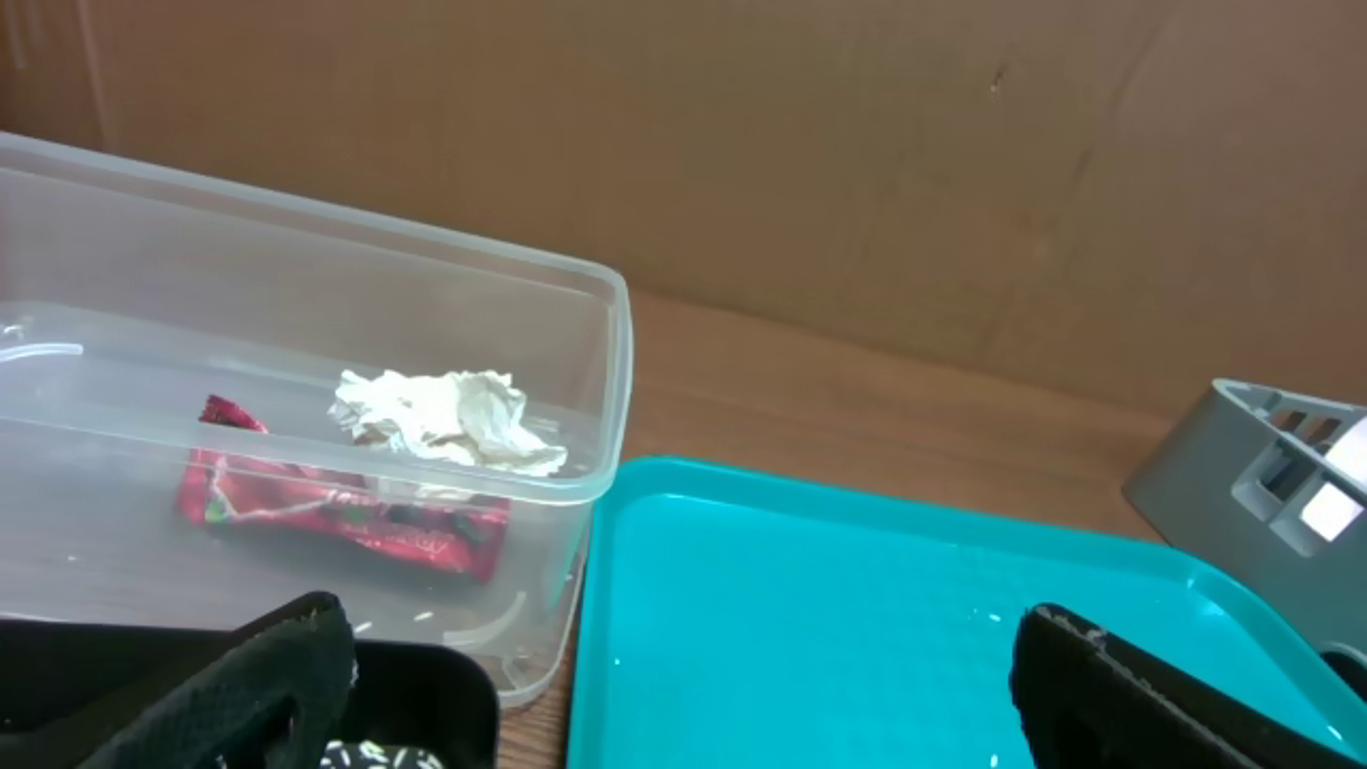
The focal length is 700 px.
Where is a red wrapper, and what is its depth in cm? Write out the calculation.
Location: (466, 543)
Endpoints: (184, 478), (500, 541)
Size in the image = sqrt((500 - 184)**2 + (541 - 478)**2) = 322 px
Real size ~ 10.4 cm
Depth = focal length * real size / size in the image = 700 * 10.4 / 322 = 22.6 cm
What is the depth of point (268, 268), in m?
0.349
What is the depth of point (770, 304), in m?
0.628
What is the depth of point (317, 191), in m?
0.587
